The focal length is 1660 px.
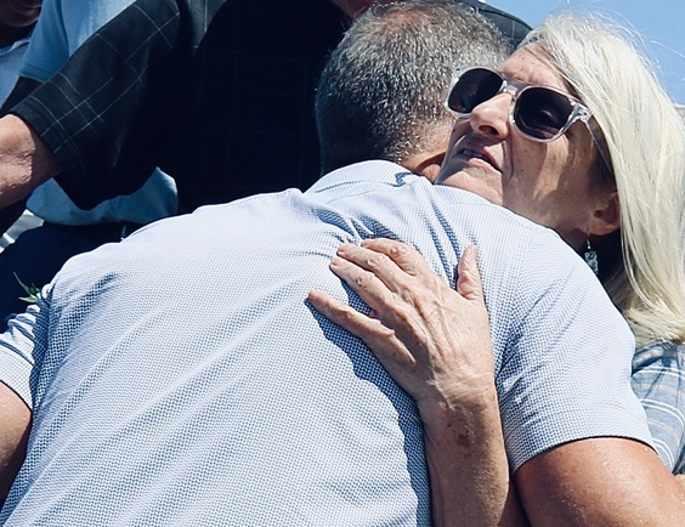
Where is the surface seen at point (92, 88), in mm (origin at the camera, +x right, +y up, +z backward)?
(-466, 328, -3084)

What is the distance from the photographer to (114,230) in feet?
11.4

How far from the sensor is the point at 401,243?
1831mm

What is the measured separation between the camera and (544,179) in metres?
2.25

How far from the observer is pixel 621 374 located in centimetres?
176

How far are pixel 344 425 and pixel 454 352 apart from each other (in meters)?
0.14

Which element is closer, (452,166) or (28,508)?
(28,508)

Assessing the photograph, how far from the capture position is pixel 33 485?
1.71m

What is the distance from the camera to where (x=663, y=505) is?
1659 mm

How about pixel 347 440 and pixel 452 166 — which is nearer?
pixel 347 440

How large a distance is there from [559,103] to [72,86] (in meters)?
1.16

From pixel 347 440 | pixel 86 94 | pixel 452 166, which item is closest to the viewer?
pixel 347 440

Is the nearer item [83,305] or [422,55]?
[83,305]

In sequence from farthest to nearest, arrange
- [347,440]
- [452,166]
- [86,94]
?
[86,94]
[452,166]
[347,440]

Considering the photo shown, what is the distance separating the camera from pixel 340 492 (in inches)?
64.1

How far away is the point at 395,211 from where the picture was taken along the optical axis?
1878mm

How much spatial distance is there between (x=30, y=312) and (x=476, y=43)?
806 mm

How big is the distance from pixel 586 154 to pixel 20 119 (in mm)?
1227

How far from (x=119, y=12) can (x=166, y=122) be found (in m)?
0.26

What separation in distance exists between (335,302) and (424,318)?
9 centimetres

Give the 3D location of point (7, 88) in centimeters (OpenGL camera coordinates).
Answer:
(-87, 46, -429)

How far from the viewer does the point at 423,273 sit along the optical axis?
179cm

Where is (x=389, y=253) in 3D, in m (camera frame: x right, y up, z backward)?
(0.05, 0.01, -1.80)
